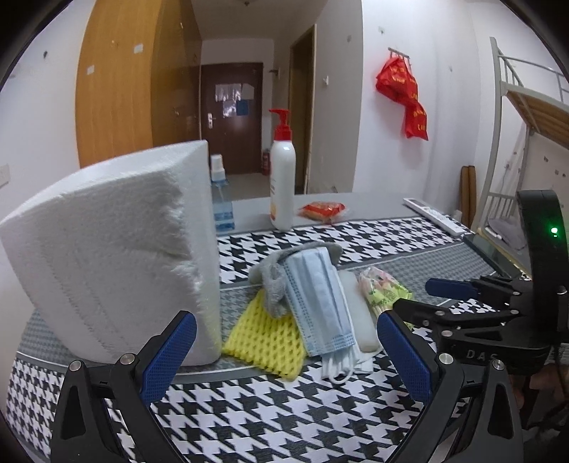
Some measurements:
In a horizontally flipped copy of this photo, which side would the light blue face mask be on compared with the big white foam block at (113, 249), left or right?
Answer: left
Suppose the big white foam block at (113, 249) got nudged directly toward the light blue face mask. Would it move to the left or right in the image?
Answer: right
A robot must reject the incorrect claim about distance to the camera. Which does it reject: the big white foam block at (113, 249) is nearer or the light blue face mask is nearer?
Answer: the light blue face mask is nearer
